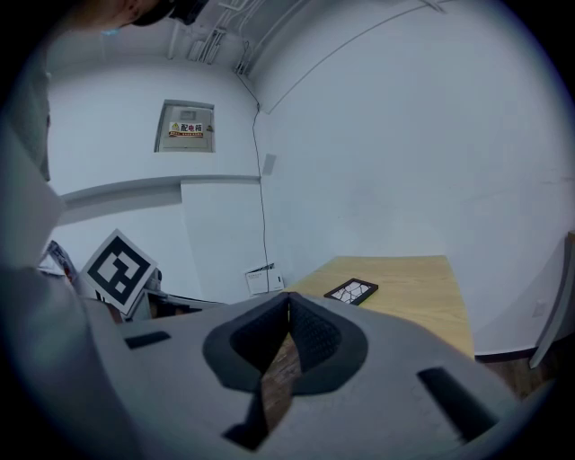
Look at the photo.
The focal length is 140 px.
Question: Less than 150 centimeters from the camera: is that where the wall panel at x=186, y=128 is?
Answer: yes

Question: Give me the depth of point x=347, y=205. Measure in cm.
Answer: 73.3 centimeters

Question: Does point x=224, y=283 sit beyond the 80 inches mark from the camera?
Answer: no

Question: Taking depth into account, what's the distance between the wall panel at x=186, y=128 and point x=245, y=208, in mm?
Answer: 844 millimeters

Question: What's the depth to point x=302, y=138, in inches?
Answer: 34.4 inches

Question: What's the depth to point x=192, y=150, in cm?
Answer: 83.0 centimeters

